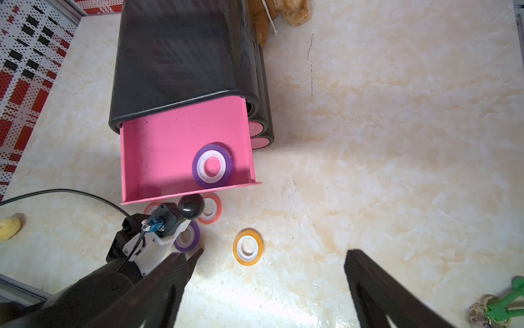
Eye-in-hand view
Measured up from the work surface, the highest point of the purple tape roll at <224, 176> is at 136 mm.
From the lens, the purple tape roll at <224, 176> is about 235 mm away.
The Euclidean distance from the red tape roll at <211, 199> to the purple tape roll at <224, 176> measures 148 mm.
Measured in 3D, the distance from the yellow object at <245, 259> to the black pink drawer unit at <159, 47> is 327 mm.
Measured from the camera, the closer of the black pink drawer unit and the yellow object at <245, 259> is the black pink drawer unit.
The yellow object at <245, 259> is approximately 56 mm in width.
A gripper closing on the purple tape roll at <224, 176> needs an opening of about 56 mm.
